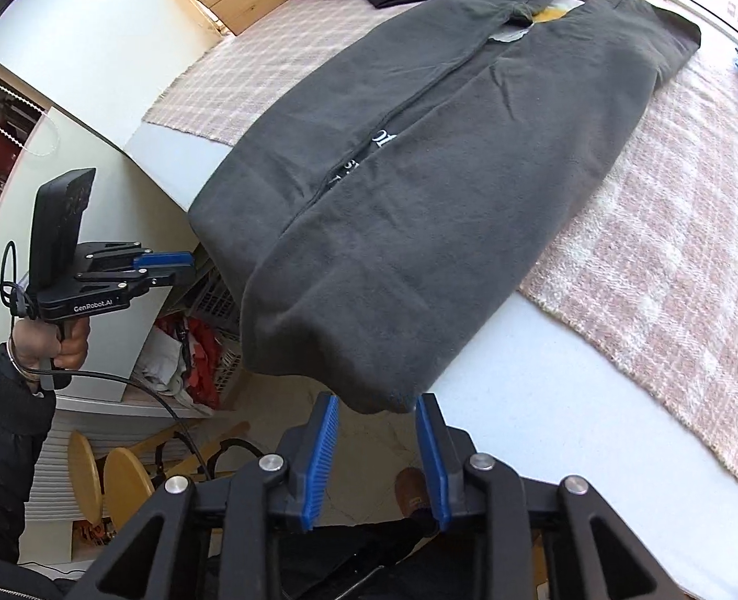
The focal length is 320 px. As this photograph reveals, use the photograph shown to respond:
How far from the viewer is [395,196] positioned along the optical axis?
14.6cm

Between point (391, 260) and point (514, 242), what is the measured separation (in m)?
0.054

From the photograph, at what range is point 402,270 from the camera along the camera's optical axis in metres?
0.135

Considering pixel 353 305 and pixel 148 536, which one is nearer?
pixel 148 536

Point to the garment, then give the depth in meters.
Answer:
(427, 189), 0.142 meters

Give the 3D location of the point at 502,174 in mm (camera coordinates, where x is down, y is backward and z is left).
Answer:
(-58, -131, -61)

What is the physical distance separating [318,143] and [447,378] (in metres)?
0.157

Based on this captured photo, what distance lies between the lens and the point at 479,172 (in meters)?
0.135

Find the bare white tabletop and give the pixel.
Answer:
(557, 414)

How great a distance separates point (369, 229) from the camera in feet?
0.479

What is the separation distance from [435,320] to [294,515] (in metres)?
0.091

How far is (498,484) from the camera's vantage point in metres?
0.066

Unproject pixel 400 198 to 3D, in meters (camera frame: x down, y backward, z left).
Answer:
(-0.048, -0.145, -0.015)

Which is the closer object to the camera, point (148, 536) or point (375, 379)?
point (148, 536)

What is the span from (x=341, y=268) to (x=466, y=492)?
107 millimetres

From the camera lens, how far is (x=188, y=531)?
0.171 feet

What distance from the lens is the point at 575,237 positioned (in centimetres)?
12.3

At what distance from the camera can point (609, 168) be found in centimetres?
12.3

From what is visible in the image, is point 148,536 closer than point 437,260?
Yes
